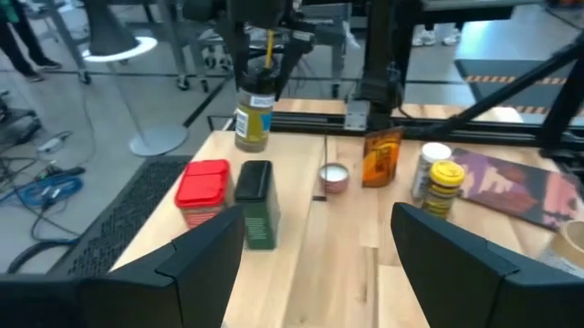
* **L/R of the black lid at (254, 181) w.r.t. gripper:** Left.
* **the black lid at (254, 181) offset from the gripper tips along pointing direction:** 17.1 cm.
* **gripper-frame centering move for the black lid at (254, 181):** 5.0 cm to the left, then 5.7 cm down.
